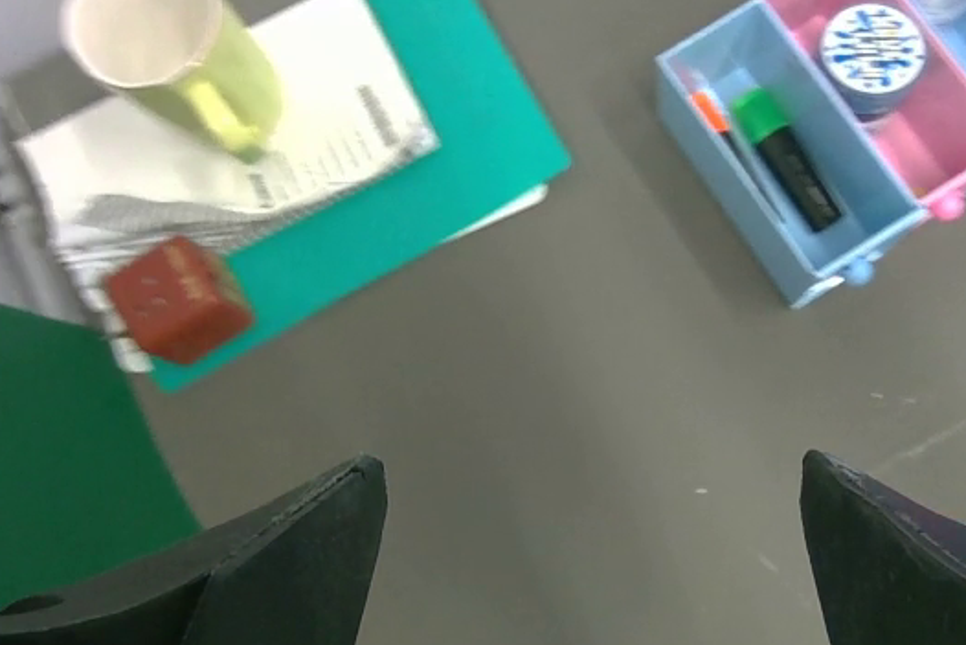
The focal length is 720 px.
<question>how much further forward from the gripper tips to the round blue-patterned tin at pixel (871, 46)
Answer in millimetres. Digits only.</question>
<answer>347</answer>
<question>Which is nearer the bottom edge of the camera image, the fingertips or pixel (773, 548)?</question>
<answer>Pixel (773, 548)</answer>
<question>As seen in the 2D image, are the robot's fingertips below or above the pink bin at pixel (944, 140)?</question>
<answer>Below</answer>
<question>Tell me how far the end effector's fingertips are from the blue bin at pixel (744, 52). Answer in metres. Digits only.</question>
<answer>0.427</answer>
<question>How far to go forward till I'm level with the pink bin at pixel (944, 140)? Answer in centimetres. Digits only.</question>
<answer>34.2</answer>
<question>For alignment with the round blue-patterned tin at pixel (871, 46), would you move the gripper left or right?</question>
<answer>right</answer>
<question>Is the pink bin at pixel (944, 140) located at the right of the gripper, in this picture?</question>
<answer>Yes</answer>
